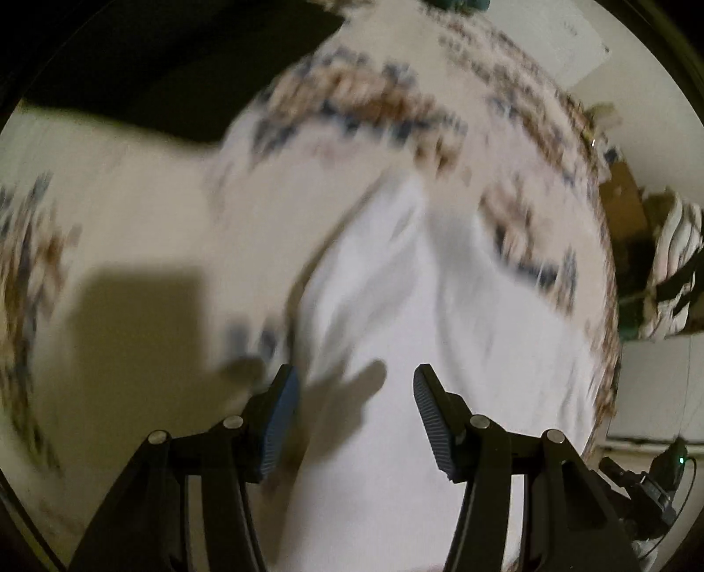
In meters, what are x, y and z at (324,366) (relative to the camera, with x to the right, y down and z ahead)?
(-0.014, 0.039, 0.151)

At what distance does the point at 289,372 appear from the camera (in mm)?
108

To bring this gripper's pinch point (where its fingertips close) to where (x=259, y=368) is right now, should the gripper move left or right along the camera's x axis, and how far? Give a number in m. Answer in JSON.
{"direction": "left", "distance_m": 0.050}

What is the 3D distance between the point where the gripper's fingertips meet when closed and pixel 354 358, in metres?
0.03

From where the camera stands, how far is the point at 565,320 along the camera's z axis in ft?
0.83

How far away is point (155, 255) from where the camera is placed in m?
0.14

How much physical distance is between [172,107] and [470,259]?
0.28 meters

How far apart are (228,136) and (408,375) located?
0.696ft

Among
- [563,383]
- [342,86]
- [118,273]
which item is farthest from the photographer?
[563,383]

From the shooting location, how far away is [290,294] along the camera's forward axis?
15.1 cm

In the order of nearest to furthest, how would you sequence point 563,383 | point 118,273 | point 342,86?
point 118,273, point 342,86, point 563,383

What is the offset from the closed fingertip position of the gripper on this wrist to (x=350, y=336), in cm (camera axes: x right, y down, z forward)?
(0.2, -1.3, 2.7)

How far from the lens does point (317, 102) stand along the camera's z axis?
0.17 metres

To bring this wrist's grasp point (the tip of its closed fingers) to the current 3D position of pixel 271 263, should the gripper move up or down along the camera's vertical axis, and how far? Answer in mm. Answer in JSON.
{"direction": "up", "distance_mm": 55}

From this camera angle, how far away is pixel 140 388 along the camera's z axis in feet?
0.41

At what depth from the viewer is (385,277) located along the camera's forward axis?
170 mm

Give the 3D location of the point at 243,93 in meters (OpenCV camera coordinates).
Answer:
(-0.088, -0.175, 0.166)

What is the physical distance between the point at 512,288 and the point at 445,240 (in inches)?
3.59

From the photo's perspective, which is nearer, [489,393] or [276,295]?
[276,295]

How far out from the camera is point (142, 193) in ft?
0.46

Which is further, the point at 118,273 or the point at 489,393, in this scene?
the point at 489,393

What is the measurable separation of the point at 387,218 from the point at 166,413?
0.19 metres

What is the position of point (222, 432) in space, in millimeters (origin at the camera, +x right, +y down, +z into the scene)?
(-39, 41, 69)

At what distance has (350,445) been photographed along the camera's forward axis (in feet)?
0.50

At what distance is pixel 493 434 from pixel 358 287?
0.378 feet

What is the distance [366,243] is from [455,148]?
15.1 cm
